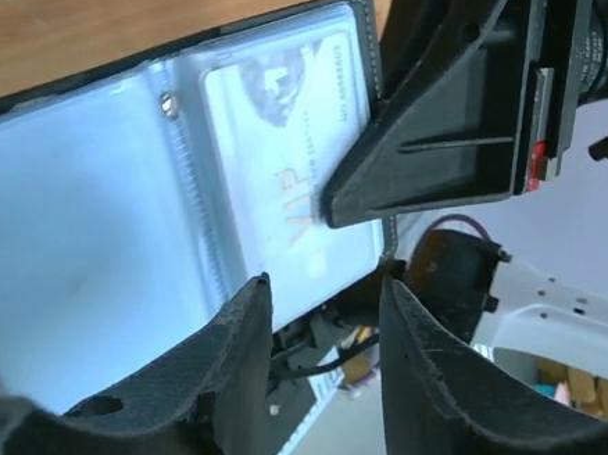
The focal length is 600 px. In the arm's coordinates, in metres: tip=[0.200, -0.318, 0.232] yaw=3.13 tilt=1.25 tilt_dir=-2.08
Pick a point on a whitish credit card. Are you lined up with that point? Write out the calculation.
Whitish credit card: pixel (288, 151)
Spot straight below the gripper: (189, 285)
Gap right in the image ≈ 0.019 m
Gap up in the image ≈ 0.041 m
Image right, in the arm's axes = (cos(yaw), sin(yaw)) = (cos(3.13), sin(3.13)) = (-1.000, 0.012)
Image up, in the arm's axes = (-sin(yaw), cos(yaw)) = (-0.012, -1.000)
Move = gap right · image right + gap up · image up = 0.019 · (-1.000, 0.012) + 0.041 · (-0.012, -1.000) = (-0.019, -0.041) m
Target = tip + move = (0.200, -0.318) + (-0.019, -0.041) = (0.181, -0.359) m
Distance to move = √((-0.019)² + (-0.041)²) = 0.045 m
Lined up (within 0.02 m)? 0.045 ≥ 0.02, so no
